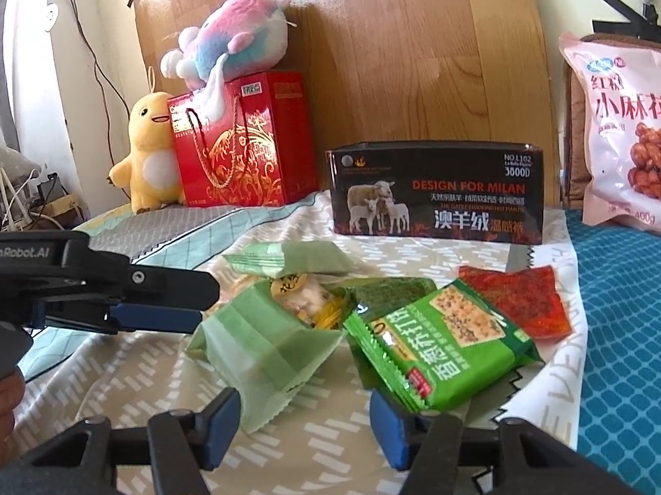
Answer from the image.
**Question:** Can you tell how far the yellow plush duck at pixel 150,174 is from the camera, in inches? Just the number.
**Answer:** 24.2

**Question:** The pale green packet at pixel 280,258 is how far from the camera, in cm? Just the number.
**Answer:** 25.0

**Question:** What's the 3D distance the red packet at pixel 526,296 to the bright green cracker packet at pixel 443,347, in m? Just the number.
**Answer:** 0.085

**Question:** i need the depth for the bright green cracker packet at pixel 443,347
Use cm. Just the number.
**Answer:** 16.3

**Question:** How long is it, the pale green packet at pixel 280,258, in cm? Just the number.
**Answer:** 8.9

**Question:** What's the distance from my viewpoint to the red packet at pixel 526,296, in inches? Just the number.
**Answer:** 8.0

